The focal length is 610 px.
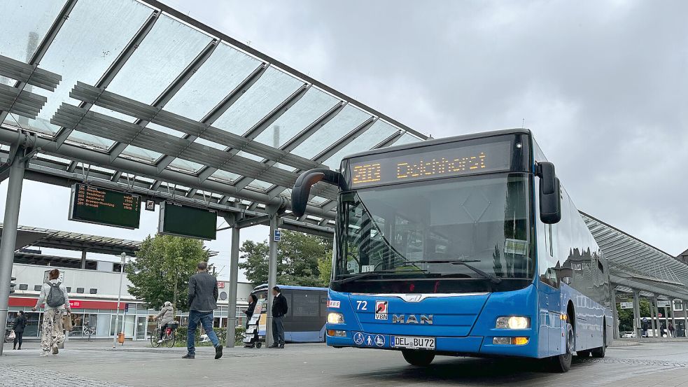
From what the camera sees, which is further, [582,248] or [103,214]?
[103,214]

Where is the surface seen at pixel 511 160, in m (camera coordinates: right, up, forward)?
(2.02, 0.40, 7.31)

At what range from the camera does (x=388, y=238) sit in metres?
7.51

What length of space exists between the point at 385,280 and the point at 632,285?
38049mm

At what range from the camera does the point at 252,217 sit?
18.4 m

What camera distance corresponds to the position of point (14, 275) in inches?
1566

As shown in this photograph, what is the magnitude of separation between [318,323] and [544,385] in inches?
801

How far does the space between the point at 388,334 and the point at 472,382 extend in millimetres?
1338

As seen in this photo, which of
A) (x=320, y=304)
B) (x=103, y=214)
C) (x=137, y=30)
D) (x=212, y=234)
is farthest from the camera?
(x=320, y=304)

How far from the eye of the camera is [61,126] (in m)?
12.3

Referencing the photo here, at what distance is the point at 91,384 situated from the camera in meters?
6.29

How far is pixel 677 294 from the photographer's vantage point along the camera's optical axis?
49969 mm

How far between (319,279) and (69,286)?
2422cm

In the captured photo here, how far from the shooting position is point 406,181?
7.85 metres

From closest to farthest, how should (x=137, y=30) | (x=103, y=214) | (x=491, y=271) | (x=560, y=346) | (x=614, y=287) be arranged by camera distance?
1. (x=491, y=271)
2. (x=560, y=346)
3. (x=137, y=30)
4. (x=103, y=214)
5. (x=614, y=287)

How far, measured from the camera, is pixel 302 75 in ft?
43.0

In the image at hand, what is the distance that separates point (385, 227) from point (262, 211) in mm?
12176

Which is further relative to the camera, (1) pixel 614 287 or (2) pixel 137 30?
(1) pixel 614 287

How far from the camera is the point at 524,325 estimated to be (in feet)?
21.9

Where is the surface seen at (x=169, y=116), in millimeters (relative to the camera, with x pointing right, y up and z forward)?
(-3652, 1613, 12688)

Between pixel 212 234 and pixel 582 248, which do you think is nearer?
pixel 582 248

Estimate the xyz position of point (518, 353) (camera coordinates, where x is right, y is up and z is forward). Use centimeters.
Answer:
(191, -175, 662)

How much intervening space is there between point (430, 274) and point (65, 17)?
776cm
